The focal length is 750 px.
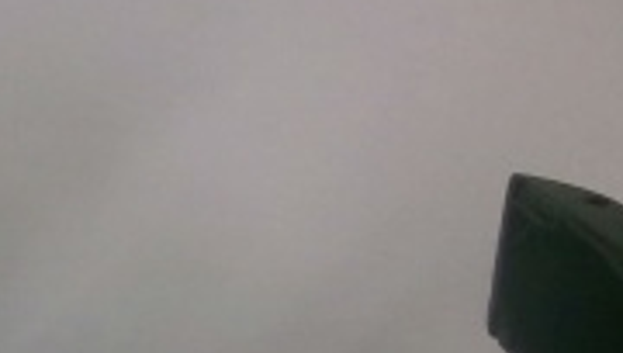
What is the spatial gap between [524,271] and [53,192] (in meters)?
0.12

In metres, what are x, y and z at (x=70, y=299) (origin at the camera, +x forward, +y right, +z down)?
(0.177, -0.059, 0.030)

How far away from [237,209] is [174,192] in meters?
0.02

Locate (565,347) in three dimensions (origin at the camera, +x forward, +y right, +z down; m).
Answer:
(0.092, 0.028, 0.019)

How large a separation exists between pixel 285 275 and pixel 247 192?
0.079 ft

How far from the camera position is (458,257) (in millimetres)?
220

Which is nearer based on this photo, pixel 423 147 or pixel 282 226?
pixel 282 226

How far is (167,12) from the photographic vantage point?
0.683 feet

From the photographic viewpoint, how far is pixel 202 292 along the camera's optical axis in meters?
0.19

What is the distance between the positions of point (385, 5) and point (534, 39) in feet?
0.16

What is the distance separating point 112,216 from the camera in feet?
0.61

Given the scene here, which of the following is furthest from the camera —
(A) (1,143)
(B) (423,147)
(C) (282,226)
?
(B) (423,147)

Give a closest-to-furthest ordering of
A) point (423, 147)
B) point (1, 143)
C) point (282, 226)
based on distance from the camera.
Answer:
1. point (1, 143)
2. point (282, 226)
3. point (423, 147)

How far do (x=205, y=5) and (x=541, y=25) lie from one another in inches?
4.28

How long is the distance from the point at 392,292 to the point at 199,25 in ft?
0.30

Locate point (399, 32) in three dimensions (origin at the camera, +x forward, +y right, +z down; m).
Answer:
(0.235, 0.025, -0.043)

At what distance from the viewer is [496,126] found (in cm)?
23.8

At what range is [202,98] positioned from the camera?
0.672 feet

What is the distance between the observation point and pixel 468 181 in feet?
0.75

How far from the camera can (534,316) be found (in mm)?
96

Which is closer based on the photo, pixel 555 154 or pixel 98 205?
pixel 98 205

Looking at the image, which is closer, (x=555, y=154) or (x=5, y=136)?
(x=5, y=136)

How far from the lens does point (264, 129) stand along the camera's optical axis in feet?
0.69
